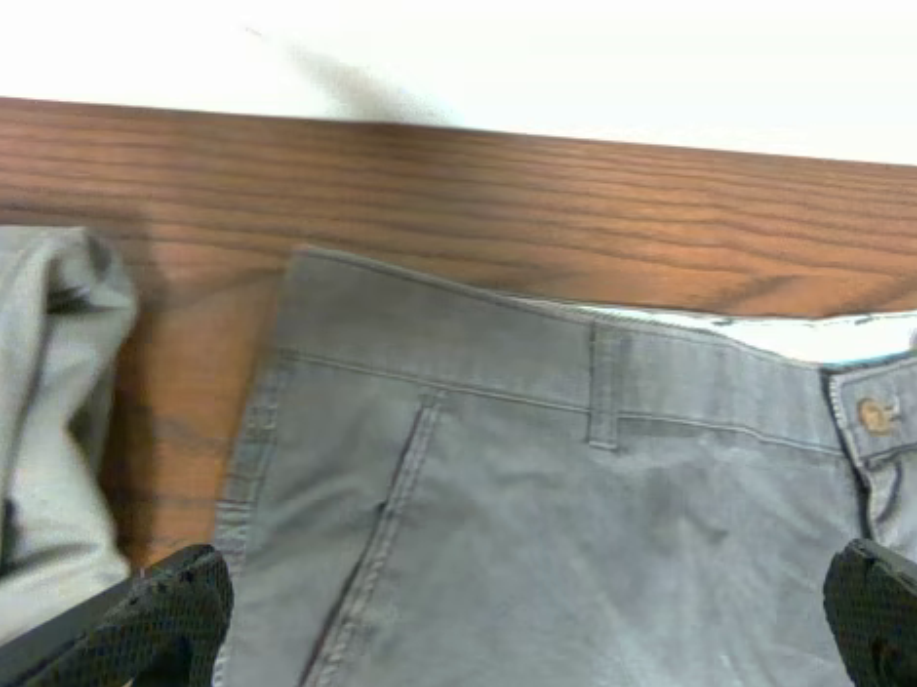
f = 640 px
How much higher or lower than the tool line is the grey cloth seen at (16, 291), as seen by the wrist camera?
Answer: Up 1.5 cm.
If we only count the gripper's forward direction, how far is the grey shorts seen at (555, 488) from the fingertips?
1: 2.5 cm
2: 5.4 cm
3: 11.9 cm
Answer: 3
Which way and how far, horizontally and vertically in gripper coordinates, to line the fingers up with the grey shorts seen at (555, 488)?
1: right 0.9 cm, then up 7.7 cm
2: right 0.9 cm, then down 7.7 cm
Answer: 2
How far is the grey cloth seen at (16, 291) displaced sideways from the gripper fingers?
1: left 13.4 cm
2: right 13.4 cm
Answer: 1
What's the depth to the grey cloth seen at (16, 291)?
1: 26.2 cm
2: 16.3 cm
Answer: 2
